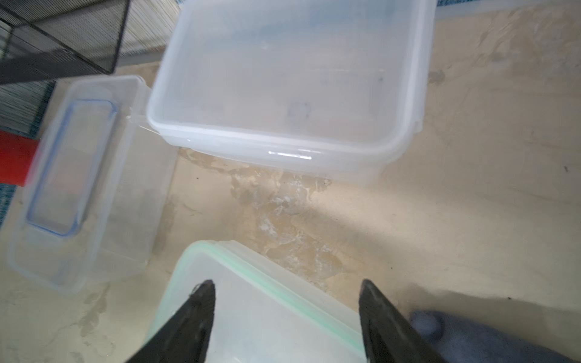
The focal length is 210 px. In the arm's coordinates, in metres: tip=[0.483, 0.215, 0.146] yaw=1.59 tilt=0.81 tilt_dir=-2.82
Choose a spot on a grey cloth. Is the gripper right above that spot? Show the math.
Grey cloth: pixel (467, 342)
Where the gripper would land: (326, 269)
Gap right in the image ≈ 0.108 m
Gap up in the image ≈ -0.044 m
Image right, in the arm's axes = (cos(yaw), sin(yaw)) = (cos(1.59), sin(1.59)) = (-0.019, 1.000)
Image up, in the arm's axes = (-sin(yaw), cos(yaw)) = (-1.000, -0.019)
Move = gap right × image right + gap up × image up = 0.108 × (-0.019, 1.000) + (-0.044) × (-1.000, -0.019) = (0.042, 0.109) m
Goal = tip + move = (0.483, 0.215) + (0.042, 0.109) = (0.525, 0.324) m
Length of the move = √(0.042² + 0.109²) = 0.117 m
Lined up (within 0.02 m)? 0.117 ≥ 0.02, so no
